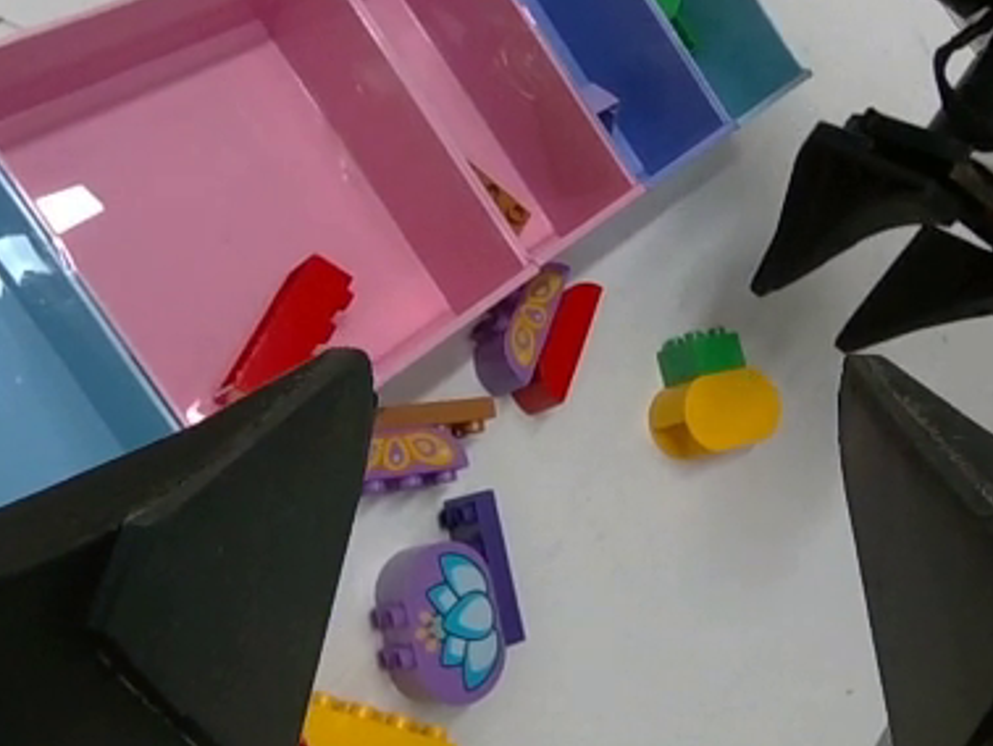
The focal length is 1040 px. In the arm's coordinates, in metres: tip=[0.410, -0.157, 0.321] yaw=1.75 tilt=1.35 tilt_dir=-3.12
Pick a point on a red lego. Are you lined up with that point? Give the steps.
Red lego: at (560, 355)
Going straight down, the gripper lands at: (158, 576)
Gap right in the picture: about 0.150 m
Gap up in the picture: about 0.107 m
Picture right, in the arm's axes = (cos(yaw), sin(yaw)) = (cos(1.75), sin(1.75)) = (-0.178, 0.984)
Picture up, in the arm's axes = (-sin(yaw), cos(yaw)) = (-0.984, -0.178)
Move = gap right * picture right + gap up * picture up = 0.150 * (-0.178, 0.984) + 0.107 * (-0.984, -0.178) = (-0.132, 0.129) m
Goal = tip + move = (0.410, -0.157) + (-0.132, 0.129) = (0.278, -0.028) m
Length of the move = sqrt((-0.132)^2 + 0.129^2) = 0.185 m
Lined up (within 0.02 m)? 0.185 >= 0.02, so no
